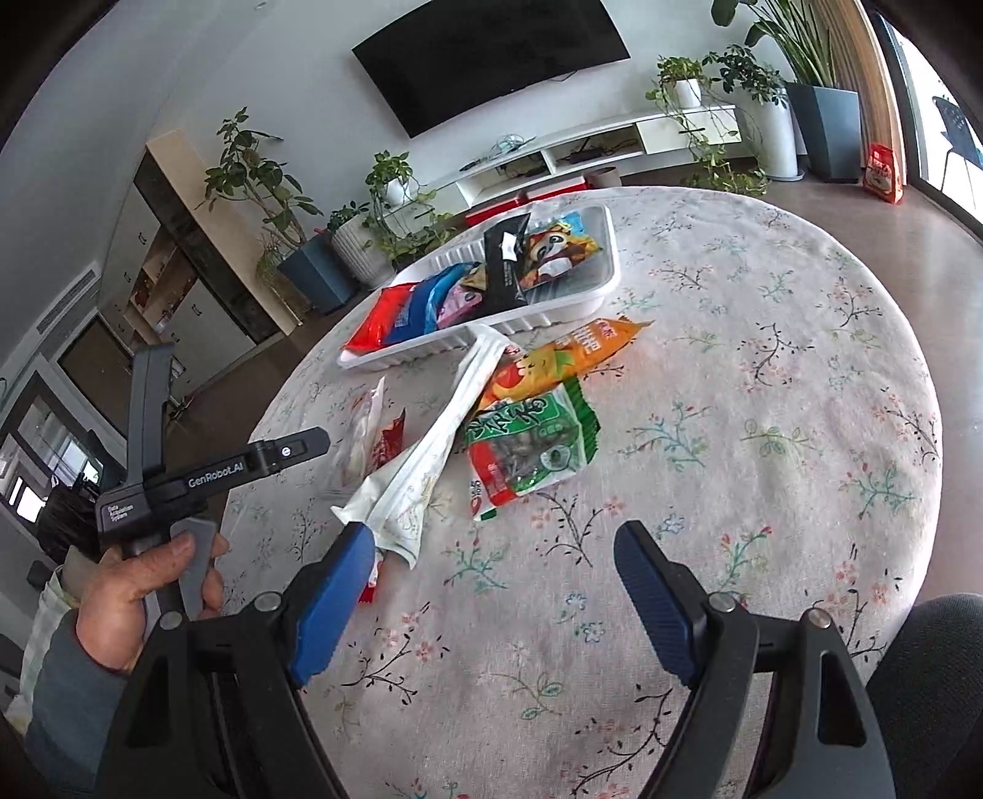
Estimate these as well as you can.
Teleop here, how wide is the orange packet located at (571, 356) so I can set the jaws? [mm]
24 mm

what depth is the orange packet located at (571, 356) at
[mm]
207 mm

Camera-to-green packet located at (534, 443) range? [mm]
197 mm

depth of the long white packet located at (424, 455)
[mm]
190 mm

